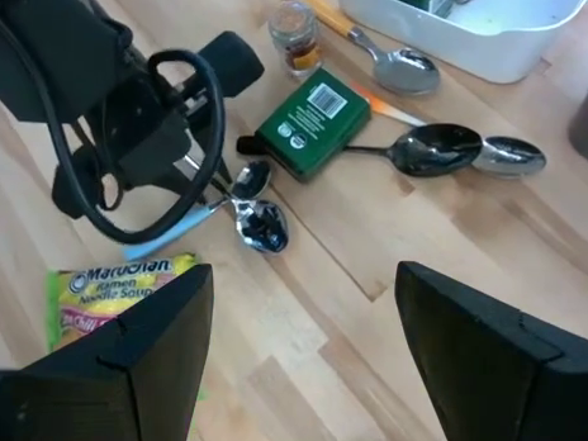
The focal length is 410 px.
**Question:** Distance of the spot at (349, 325) from the lens?
[A] 53.4 cm
[B] 19.8 cm
[C] 12.1 cm
[D] 32.5 cm
**Answer:** D

**Question:** How far is the spot at (546, 126) from me, looking through this camera?
[A] 32.4 cm
[B] 16.1 cm
**Answer:** A

**Question:** Depth estimate for the spot at (401, 72), please.
[A] 34.2 cm
[B] 21.7 cm
**Answer:** A

